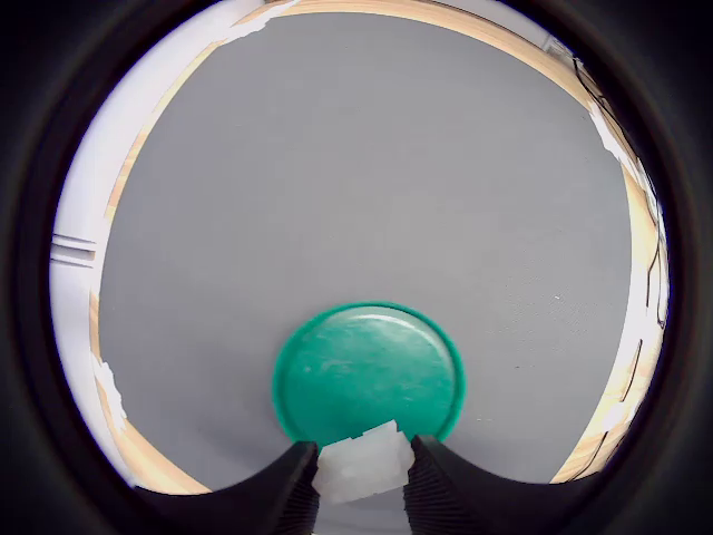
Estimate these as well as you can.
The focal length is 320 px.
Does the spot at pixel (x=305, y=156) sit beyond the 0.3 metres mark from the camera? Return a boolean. False
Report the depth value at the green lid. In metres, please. 0.128 metres.
